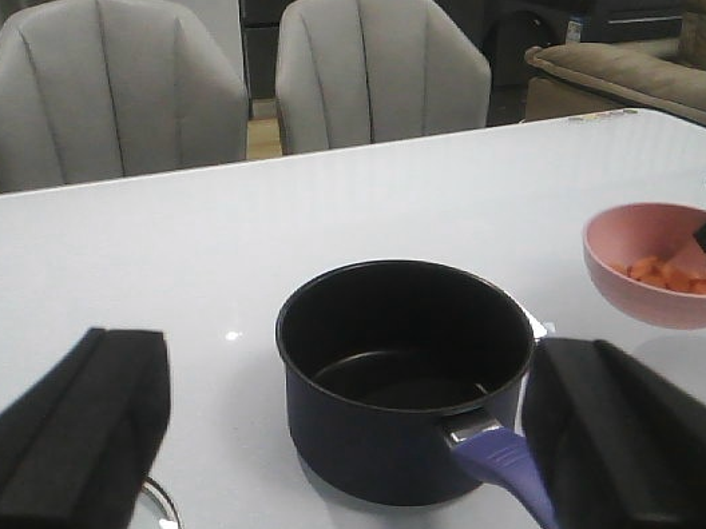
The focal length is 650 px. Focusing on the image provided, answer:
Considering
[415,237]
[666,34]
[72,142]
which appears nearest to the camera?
[415,237]

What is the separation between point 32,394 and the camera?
0.088 metres

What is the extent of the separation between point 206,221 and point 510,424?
0.471 metres

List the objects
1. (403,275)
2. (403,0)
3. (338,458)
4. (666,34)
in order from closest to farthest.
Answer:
(338,458), (403,275), (403,0), (666,34)

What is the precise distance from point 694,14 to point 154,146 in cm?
149.0

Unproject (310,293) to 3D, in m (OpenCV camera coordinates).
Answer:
(-0.031, 0.021, 0.480)

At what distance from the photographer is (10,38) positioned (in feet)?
3.893

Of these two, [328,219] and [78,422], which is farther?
[328,219]

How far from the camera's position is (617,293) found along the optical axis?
491mm

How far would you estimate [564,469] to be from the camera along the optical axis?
0.093 metres

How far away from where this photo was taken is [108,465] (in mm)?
83

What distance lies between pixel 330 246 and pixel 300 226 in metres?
0.060

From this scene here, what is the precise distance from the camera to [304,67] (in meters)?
1.311

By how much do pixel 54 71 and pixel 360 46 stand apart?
0.622 metres

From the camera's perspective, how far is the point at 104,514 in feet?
0.271

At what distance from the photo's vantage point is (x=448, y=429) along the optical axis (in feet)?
1.211

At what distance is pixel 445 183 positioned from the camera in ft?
2.826

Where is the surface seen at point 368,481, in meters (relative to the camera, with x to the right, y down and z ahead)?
(0.009, 0.131, 0.407)

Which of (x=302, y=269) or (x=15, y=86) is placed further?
(x=15, y=86)

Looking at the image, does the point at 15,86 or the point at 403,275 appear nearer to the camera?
the point at 403,275

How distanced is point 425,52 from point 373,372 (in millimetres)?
1058

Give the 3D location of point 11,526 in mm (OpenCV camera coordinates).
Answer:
(-36, 27, 70)
